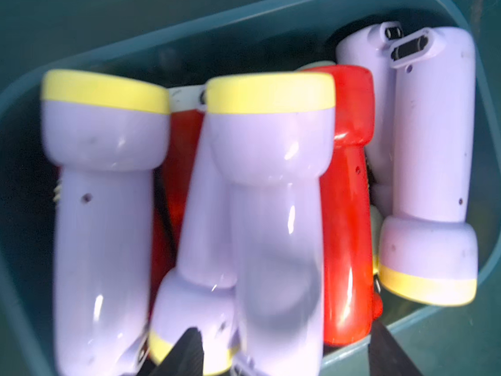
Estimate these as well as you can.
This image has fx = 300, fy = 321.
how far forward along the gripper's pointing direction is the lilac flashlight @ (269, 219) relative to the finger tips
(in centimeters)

2.2 cm ahead.

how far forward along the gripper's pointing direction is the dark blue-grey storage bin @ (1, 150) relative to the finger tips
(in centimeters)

5.1 cm ahead.

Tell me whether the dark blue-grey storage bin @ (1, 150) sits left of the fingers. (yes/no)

Yes.

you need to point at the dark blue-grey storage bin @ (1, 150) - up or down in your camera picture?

Should be up.

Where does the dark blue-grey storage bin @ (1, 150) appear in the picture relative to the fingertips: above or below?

The dark blue-grey storage bin @ (1, 150) appears above the fingertips in the picture.

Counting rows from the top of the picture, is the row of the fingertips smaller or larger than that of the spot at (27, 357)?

The row number is smaller for the fingertips.

